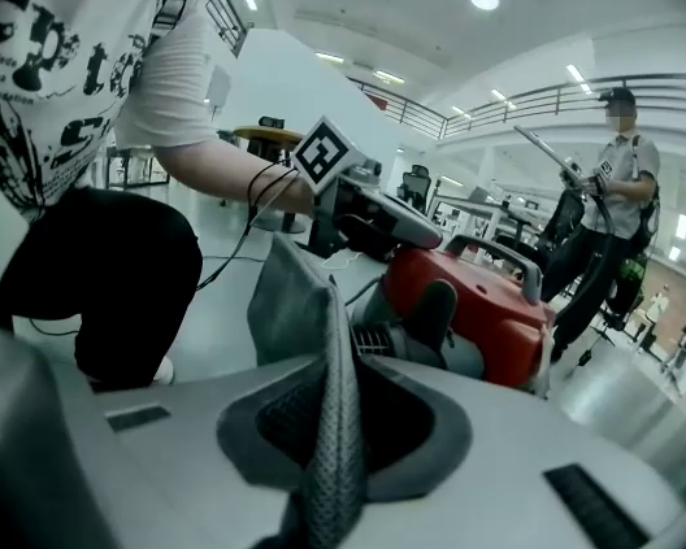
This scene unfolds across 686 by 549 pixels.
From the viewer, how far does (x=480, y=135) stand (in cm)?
330.8

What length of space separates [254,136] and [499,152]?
497.2 cm

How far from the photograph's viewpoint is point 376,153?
3.91m

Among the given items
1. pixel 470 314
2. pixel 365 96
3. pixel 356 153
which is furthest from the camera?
pixel 365 96

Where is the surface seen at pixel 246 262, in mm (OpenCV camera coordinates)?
(-521, -57, 992)

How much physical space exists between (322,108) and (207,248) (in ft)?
11.63

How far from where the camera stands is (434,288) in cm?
13.3

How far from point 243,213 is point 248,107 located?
7.403 feet

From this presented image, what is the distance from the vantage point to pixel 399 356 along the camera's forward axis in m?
0.14

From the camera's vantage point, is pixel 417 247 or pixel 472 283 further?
pixel 417 247

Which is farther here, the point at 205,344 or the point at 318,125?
the point at 205,344

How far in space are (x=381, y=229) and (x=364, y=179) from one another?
0.212 ft

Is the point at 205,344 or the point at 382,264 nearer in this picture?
the point at 205,344

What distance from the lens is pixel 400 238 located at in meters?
0.21

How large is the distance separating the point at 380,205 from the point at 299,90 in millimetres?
4031

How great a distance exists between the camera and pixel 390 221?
20.5 cm

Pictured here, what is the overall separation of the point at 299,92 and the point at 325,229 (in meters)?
4.00

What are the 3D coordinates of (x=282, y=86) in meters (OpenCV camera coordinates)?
(-1.072, -3.195, 2.407)

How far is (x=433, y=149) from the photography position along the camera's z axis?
5.19 m

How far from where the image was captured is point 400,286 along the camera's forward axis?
8.29 inches

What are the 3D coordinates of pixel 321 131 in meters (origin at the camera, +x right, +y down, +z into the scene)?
(-0.026, -0.162, 0.189)

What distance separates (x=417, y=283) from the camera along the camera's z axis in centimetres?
19.1

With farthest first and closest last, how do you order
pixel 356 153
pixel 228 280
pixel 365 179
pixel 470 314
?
1. pixel 228 280
2. pixel 365 179
3. pixel 356 153
4. pixel 470 314
